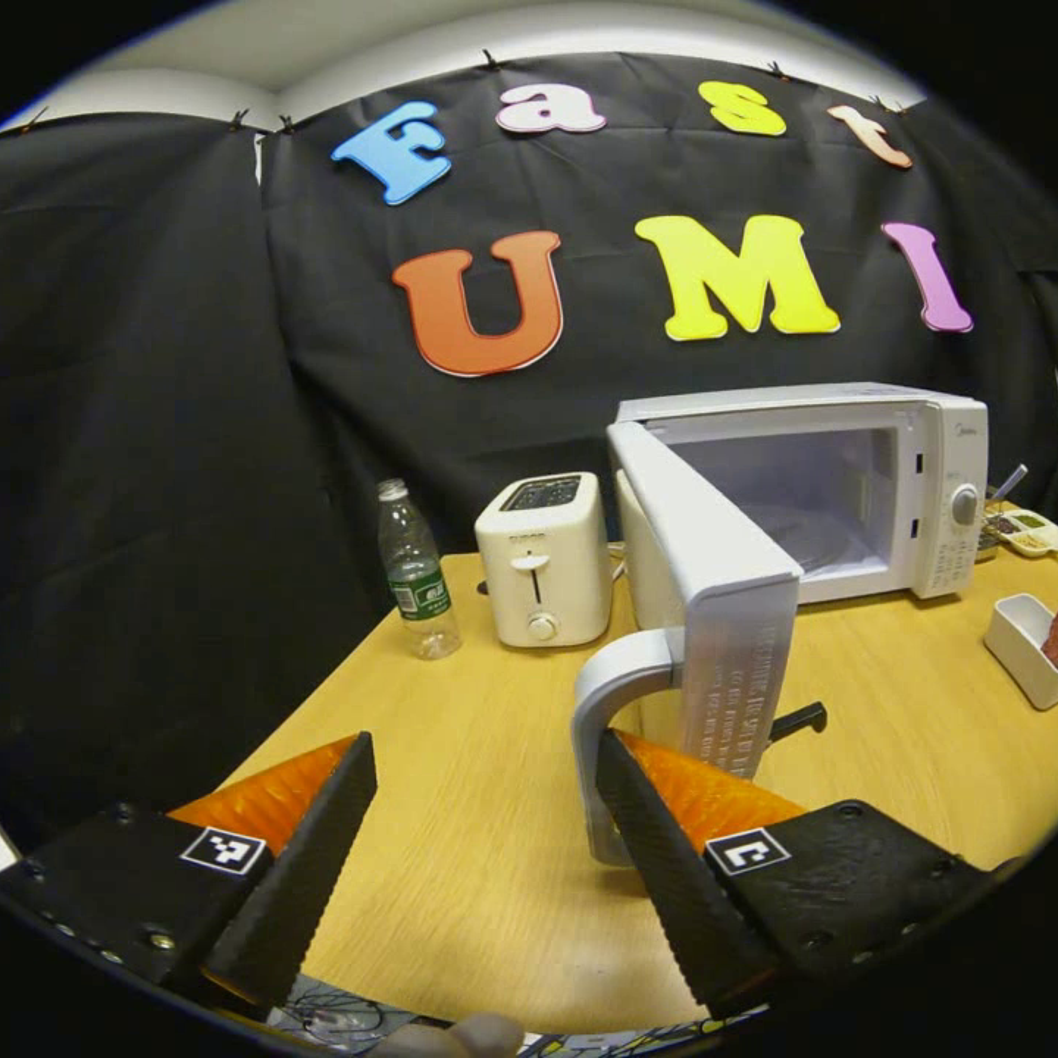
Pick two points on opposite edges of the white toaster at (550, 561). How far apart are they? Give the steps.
Real span ~ 12.0 cm
Opposite edges: (485, 571), (607, 553)
Span in pixels = sqrt((607 - 485)**2 + (571 - 553)**2) = 123 px
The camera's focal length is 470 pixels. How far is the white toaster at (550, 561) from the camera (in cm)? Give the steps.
Distance = focal length * real span / span in pixels = 470 * 12.0 / 123 = 45.9 cm
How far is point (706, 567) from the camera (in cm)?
11.2
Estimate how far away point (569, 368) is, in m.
0.733
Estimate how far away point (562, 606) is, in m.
0.453
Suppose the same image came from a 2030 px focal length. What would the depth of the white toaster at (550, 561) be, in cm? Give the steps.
Distance = focal length * real span / span in pixels = 2030 * 12.0 / 123 = 198.0 cm
